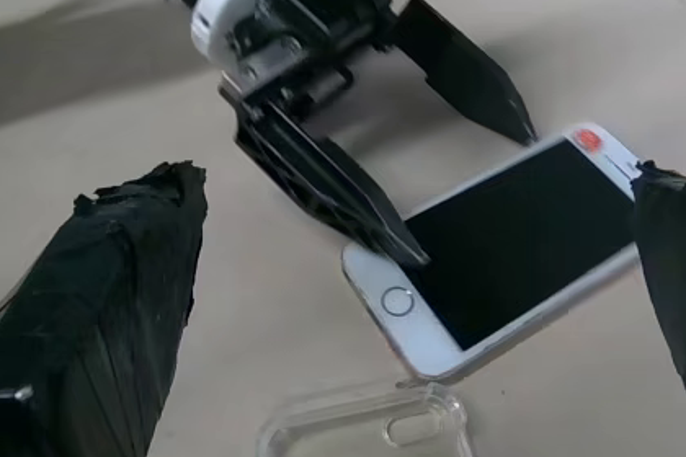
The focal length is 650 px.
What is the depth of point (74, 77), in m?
0.28
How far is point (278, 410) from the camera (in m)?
0.19
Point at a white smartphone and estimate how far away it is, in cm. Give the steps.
Pixel: (531, 235)
Endpoints: (471, 181), (548, 322)
Size in pixels = √((548 − 471)² + (322 − 181)²) = 161 px
Real size ≈ 5.5 cm
Distance from the camera = focal length × real size ÷ size in pixels = 650 × 5.5 ÷ 161 = 22.2 cm
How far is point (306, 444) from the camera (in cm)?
18.4
